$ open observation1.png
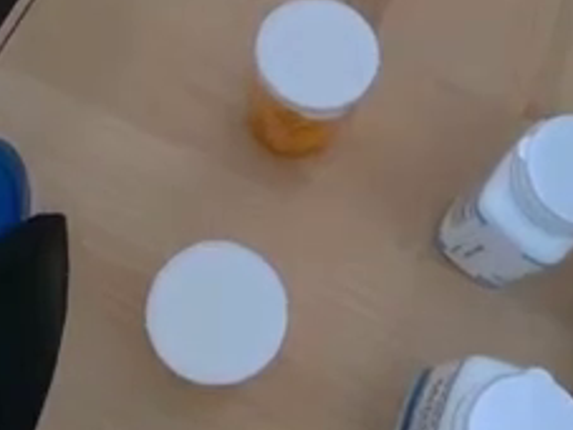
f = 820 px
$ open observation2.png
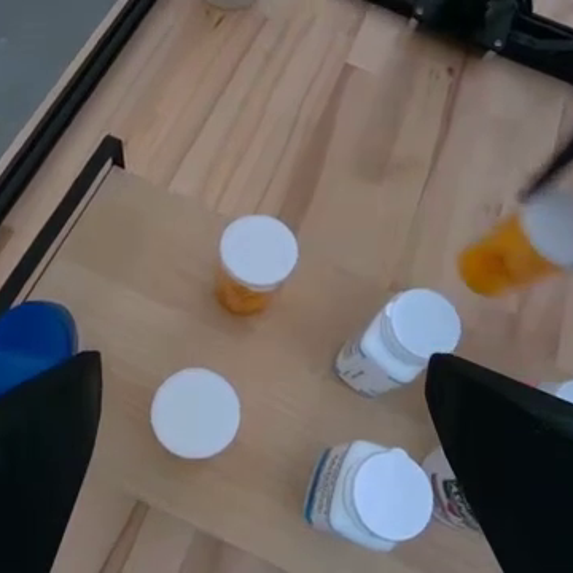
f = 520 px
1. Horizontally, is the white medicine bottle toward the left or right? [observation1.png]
right
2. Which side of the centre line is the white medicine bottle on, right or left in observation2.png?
right
